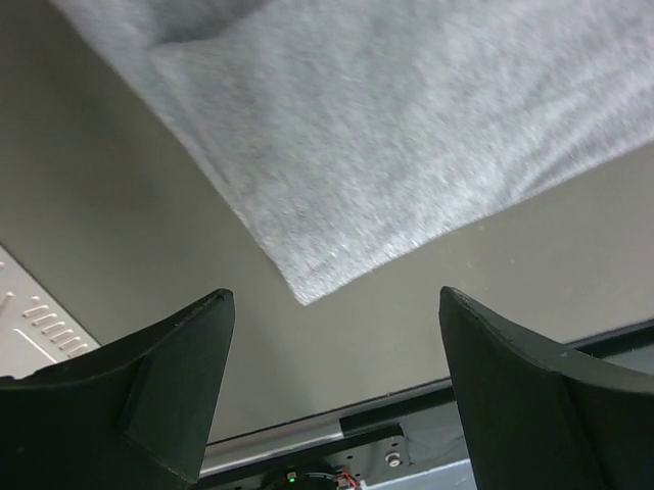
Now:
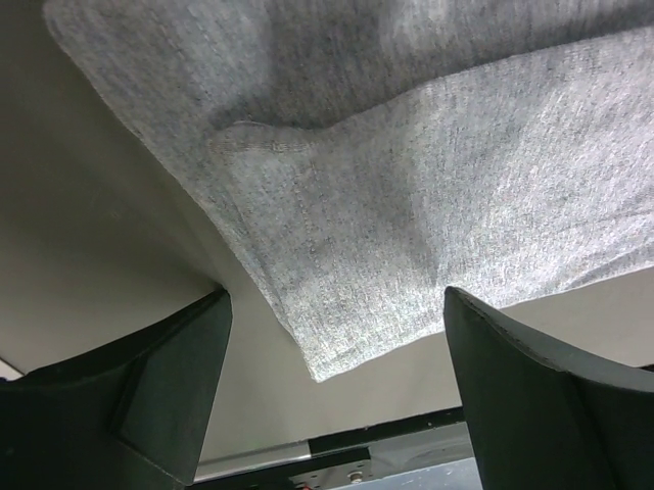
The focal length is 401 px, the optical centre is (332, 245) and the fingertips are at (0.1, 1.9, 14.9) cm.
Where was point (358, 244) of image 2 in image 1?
[296, 151]
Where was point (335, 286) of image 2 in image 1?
[289, 195]
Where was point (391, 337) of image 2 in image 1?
[359, 253]
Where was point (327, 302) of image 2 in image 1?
[287, 212]
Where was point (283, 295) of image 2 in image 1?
[244, 200]
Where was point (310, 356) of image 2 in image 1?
[283, 267]
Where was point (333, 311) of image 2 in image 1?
[294, 221]
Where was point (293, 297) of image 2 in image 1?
[253, 203]
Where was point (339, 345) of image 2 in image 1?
[309, 257]
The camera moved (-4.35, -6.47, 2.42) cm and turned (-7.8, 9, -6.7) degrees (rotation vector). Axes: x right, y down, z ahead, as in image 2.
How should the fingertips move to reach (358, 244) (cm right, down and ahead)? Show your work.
Same point in image 1: (296, 151)
Lens distortion: small
With the camera's turn undone = (296, 151) rotated by (7.8, -9, 6.7) degrees = (244, 80)
Disparity in y = 80 − 244 = -164 px
Pixels from centre = 80 − 245 = -165 px
Depth = (focal length × move down − pixels from centre × move ahead) / disparity = (401 × (-6.47) − (-165) × 2.42) / (-164) = (-2594.47 − (-399.3)) / (-164) = -2195.17 / (-164) = 13.4 cm
Right of the camera = (x − centre x) × depth / focal length = (358 − 332) × 13.4 / 401 = 0.9 cm
Down from the camera = (y − centre y) × depth / focal length = (244 − 245) × 13.4 / 401 = 0.0 cm
From the fingertips = (right, down, depth) − fingertips = (0.9, 0.0, 13.4) − (0.1, 1.9, 14.9) = (0.8, -1.9, -1.5) cm
Between the fingers? no
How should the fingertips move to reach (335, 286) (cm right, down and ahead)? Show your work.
Same point in image 1: (289, 195)
Lens distortion: small
With the camera's turn undone = (289, 195) rotated by (7.8, -9, 6.7) degrees = (231, 127)
Disparity in y = 127 − 286 = -159 px
Pixels from centre = 127 − 245 = -118 px
Depth = (focal length × move down − pixels from centre × move ahead) / disparity = (401 × (-6.47) − (-118) × 2.42) / (-159) = (-2594.47 − (-285.56)) / (-159) = -2308.91 / (-159) = 14.5 cm
Right of the camera = (x − centre x) × depth / focal length = (335 − 332) × 14.5 / 401 = 0.1 cm
Down from the camera = (y − centre y) × depth / focal length = (286 − 245) × 14.5 / 401 = 1.5 cm
From the fingertips = (right, down, depth) − fingertips = (0.1, 1.5, 14.5) − (0.1, 1.9, 14.9) = (0.0, -0.4, -0.4) cm
Between the fingers? yes
